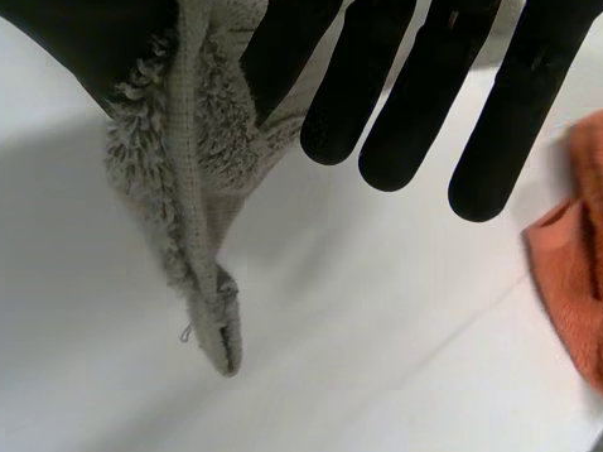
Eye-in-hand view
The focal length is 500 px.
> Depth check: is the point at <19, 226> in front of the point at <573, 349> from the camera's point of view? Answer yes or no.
Yes.
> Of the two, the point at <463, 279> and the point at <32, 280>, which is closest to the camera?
The point at <32, 280>.
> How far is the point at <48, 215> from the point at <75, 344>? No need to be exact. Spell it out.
Five centimetres.
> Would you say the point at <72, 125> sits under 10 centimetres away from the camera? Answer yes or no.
No.
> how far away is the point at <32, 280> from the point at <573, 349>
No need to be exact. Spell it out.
Thirty-one centimetres.
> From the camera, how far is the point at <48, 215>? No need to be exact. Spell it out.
Eighteen centimetres.
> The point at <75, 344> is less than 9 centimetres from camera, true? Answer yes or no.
No.
